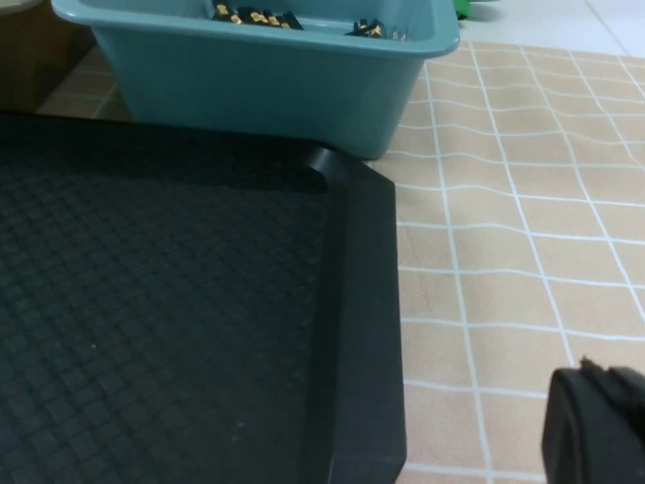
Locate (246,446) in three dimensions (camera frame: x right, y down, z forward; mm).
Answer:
(-30, 82, 245)

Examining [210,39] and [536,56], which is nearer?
[210,39]

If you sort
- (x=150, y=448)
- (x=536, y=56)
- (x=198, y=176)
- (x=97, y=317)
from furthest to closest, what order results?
(x=536, y=56)
(x=198, y=176)
(x=97, y=317)
(x=150, y=448)

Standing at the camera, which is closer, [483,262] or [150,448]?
[150,448]

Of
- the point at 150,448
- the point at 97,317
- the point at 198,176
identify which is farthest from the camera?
the point at 198,176

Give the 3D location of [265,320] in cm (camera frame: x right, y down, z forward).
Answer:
(-2.7, 3.8, 29.8)

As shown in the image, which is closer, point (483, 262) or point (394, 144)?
point (483, 262)

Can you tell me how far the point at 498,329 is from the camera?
303 mm

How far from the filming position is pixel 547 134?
0.464 metres

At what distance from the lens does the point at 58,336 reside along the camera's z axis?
0.286 meters

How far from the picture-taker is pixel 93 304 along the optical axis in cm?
30.2

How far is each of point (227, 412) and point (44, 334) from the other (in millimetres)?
95

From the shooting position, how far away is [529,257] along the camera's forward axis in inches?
13.71

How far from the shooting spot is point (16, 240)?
0.337 meters

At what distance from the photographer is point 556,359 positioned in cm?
28.8

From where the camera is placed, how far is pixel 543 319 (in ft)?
1.014

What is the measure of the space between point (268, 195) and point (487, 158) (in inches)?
6.45

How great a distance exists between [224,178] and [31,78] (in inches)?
5.91

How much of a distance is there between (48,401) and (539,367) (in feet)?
0.712

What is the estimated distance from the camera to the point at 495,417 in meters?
0.261

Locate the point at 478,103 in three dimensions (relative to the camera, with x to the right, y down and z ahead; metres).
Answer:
(0.129, -0.115, 0.499)

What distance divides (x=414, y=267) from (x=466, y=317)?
4.5 cm

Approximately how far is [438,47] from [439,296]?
14.2cm
